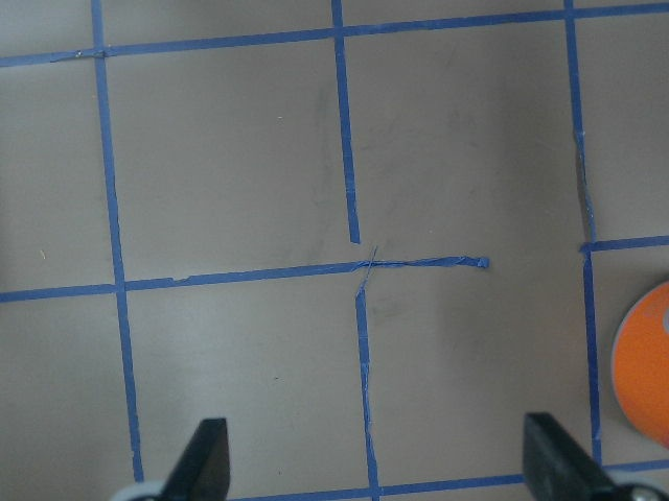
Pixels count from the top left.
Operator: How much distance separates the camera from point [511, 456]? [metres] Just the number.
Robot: 0.507
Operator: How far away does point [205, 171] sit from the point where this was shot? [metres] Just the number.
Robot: 0.493
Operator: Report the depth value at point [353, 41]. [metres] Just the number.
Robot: 0.488
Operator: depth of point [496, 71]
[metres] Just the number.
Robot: 0.490
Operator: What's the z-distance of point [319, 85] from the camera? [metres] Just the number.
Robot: 0.490
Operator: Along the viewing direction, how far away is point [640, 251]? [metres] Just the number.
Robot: 0.499
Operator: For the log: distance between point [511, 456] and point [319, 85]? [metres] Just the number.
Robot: 0.433
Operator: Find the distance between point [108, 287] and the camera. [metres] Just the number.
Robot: 0.497
